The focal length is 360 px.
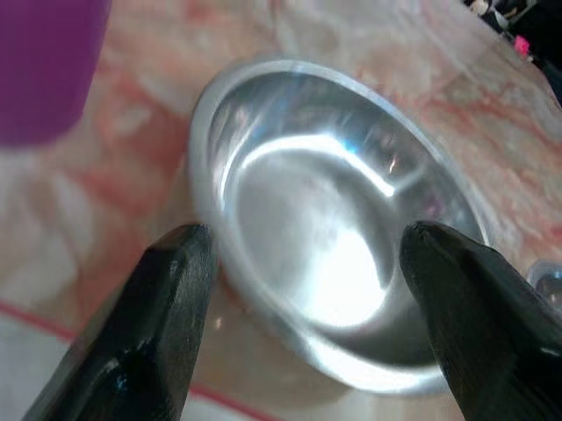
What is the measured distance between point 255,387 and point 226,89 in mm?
121

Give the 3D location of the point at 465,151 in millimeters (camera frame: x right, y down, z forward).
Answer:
(181, -60, 355)

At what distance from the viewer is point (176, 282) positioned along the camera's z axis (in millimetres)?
69

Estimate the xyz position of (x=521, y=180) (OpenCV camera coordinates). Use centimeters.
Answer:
(25.7, -3.4, 38.7)

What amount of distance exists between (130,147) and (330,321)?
124mm

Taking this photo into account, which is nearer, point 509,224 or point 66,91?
point 66,91

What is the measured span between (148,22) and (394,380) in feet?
0.774

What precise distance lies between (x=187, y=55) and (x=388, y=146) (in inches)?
5.34

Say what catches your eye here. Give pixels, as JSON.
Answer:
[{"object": "purple cup", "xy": [44, 61]}]

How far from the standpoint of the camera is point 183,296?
0.235 feet

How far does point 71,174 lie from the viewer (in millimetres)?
148

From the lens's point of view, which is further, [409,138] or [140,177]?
[409,138]

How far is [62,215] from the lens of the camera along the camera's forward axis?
0.453 feet

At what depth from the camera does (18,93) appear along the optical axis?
0.392ft

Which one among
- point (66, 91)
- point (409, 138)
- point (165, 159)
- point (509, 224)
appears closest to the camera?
point (66, 91)

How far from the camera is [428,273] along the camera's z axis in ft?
0.291

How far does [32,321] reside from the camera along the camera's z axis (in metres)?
0.116

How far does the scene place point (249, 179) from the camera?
18.2 cm
